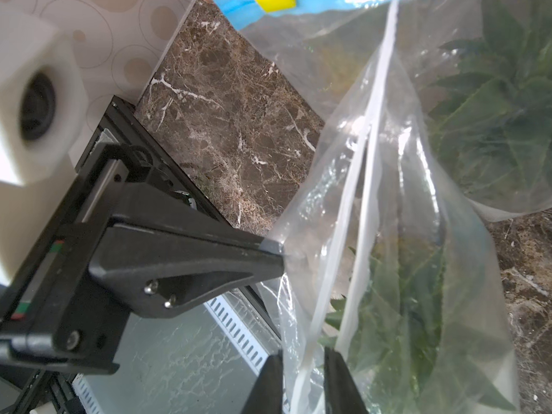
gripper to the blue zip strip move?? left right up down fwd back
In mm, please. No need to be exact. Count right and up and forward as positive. -27, +113, +65
